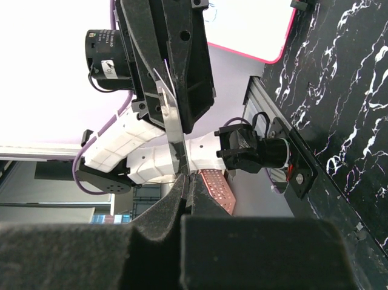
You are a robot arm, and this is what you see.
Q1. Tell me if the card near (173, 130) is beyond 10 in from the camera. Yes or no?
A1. no

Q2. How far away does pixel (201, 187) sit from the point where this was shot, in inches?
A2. 4.5

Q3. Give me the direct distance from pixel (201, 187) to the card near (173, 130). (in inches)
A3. 2.8

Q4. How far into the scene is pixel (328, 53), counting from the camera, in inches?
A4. 16.7

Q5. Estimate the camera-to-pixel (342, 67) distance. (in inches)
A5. 15.4

